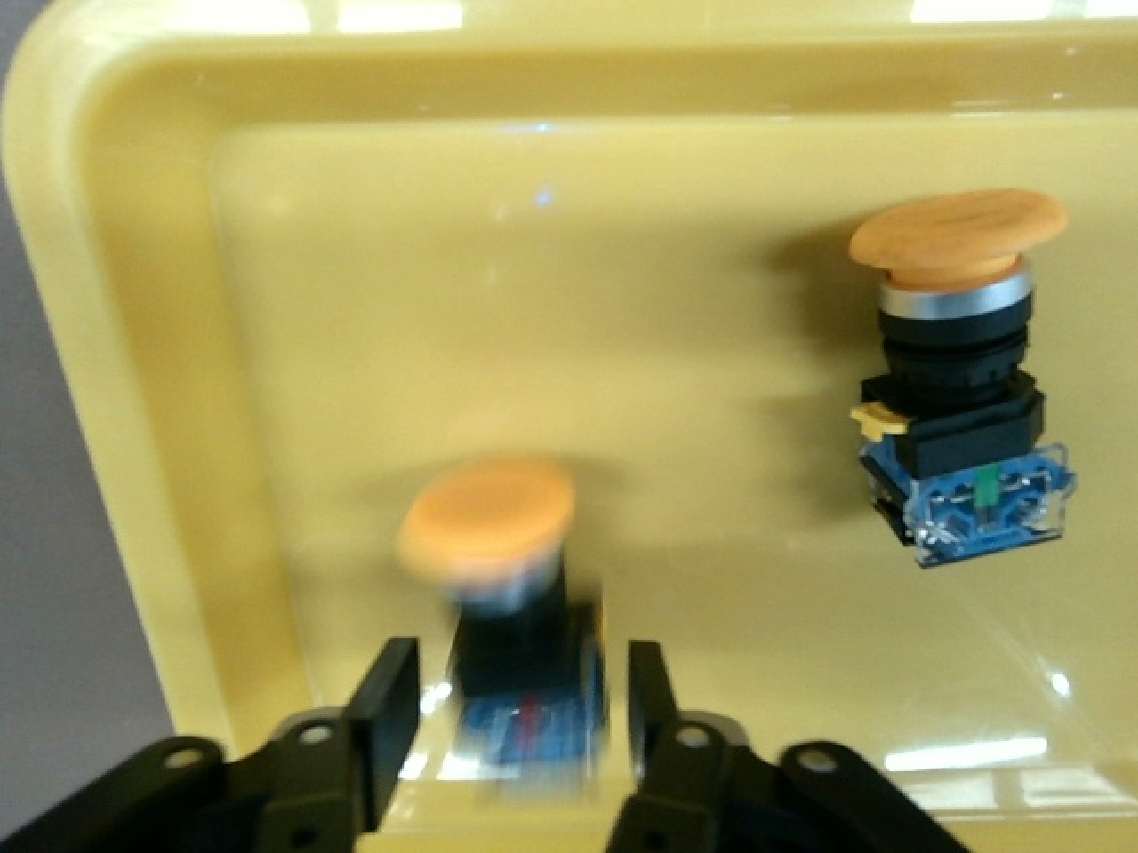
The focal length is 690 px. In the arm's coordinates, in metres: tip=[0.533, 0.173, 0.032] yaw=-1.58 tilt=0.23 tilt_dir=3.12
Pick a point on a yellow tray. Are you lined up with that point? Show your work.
Yellow tray: pixel (358, 247)
Spot straight below the gripper: (528, 679)
Gap right in the image ≈ -0.039 m
Gap up in the image ≈ 0.098 m
Image right, in the arm's axes = (cos(yaw), sin(yaw)) = (cos(-1.58), sin(-1.58)) = (-0.009, -1.000)
Image up, in the arm's axes = (-sin(yaw), cos(yaw)) = (1.000, -0.009)
Move = gap right · image right + gap up · image up = -0.039 · (-0.009, -1.000) + 0.098 · (1.000, -0.009) = (0.098, 0.038) m
New position = tip + move = (0.533, 0.173) + (0.098, 0.038) = (0.631, 0.211) m
Length of the move = √(0.098² + 0.038²) = 0.105 m
Lined up (within 0.02 m)? 0.105 ≥ 0.02, so no
